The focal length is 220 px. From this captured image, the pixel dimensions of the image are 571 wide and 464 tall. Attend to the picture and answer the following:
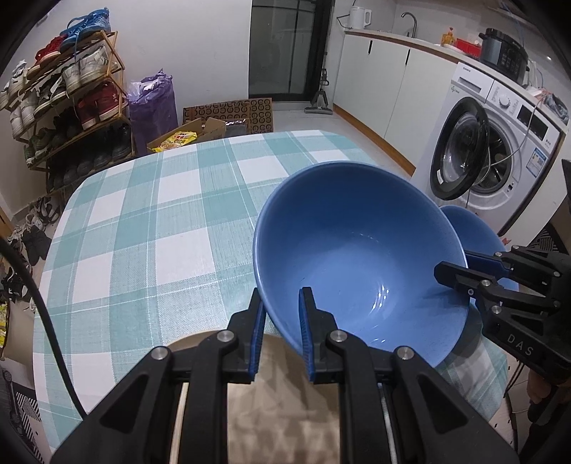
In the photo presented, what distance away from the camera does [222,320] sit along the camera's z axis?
0.688 ft

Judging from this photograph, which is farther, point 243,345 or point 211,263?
point 211,263

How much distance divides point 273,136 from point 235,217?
0.262m

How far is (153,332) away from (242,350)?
18.0cm

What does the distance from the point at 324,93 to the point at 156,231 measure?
1.978 m

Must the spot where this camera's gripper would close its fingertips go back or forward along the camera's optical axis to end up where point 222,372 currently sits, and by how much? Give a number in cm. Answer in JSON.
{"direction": "back", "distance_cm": 7.0}

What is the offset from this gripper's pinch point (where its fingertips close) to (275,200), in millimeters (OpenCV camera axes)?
(-5, -59, 14)

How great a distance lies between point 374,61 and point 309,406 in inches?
73.15

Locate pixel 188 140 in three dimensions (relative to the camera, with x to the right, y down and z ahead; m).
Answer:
(-0.374, -0.380, 0.740)

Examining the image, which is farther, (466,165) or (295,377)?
(466,165)

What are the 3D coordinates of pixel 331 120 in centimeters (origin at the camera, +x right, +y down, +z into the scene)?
(41.7, -102.2, 170.2)

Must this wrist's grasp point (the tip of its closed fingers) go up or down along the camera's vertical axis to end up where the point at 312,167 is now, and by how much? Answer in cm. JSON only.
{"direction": "up", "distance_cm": 8.9}

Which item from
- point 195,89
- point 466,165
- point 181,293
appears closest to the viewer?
point 181,293

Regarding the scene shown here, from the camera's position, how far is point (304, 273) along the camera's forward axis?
0.185 m

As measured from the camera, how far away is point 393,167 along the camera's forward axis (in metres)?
1.293

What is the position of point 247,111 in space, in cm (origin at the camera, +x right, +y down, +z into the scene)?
(-19.7, -67.9, 104.0)

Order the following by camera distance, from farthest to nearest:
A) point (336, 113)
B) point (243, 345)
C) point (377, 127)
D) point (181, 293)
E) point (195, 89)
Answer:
point (336, 113) → point (377, 127) → point (195, 89) → point (181, 293) → point (243, 345)

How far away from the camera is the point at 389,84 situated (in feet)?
3.635

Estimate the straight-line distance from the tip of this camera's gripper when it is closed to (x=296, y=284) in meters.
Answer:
0.046

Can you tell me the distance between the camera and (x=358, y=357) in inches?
2.55

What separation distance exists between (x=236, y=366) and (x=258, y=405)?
0.139 metres

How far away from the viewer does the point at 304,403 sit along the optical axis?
0.508ft

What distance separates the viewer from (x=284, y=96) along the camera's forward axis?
1680mm

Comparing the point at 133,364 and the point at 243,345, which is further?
the point at 133,364

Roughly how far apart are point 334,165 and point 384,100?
5.079ft

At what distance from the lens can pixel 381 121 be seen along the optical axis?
1334 millimetres

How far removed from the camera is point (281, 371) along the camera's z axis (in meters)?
0.173
